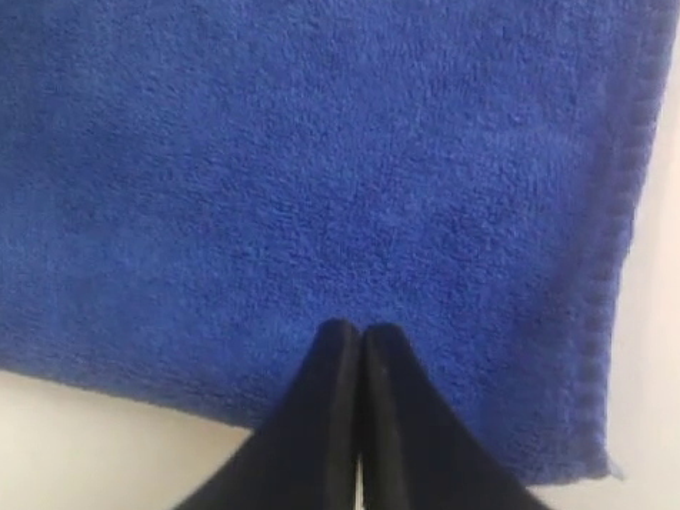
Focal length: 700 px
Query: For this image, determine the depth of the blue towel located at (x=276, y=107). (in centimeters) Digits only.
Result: 15.4
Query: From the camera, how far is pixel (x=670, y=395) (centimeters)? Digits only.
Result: 14.9
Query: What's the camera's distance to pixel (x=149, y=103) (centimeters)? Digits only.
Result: 15.9
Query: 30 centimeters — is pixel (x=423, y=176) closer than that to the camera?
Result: Yes.
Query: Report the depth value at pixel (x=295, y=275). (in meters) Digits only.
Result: 0.152
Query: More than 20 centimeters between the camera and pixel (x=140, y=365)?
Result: No.
